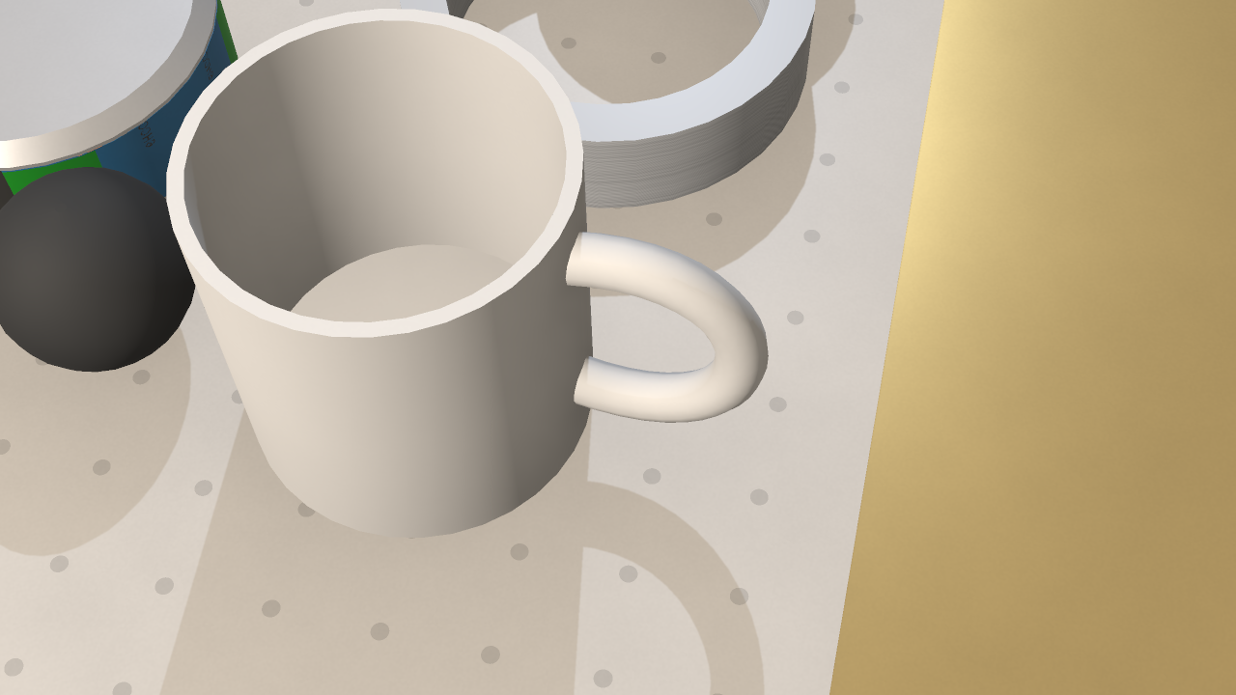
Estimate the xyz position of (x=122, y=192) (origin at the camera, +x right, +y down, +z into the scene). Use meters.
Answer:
(-0.100, -0.031, 0.338)

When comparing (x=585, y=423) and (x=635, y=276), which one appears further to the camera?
(x=585, y=423)

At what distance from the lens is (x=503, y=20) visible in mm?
414

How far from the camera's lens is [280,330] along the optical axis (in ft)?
0.912

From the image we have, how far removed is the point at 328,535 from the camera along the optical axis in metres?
0.340

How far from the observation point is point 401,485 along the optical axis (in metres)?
0.320

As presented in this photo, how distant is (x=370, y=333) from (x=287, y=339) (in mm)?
15

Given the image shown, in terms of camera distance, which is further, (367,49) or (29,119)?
(29,119)

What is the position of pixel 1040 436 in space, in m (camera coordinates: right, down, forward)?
(0.089, 0.019, 0.350)

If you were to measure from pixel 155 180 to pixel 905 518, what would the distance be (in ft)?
0.593

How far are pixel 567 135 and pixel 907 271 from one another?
4.24 inches

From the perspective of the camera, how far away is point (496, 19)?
414 millimetres

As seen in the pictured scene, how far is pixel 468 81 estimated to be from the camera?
1.057 feet

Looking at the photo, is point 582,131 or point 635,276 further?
point 582,131

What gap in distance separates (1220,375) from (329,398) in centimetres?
19.1

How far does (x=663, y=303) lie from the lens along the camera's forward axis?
29.5 cm

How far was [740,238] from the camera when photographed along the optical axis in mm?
378
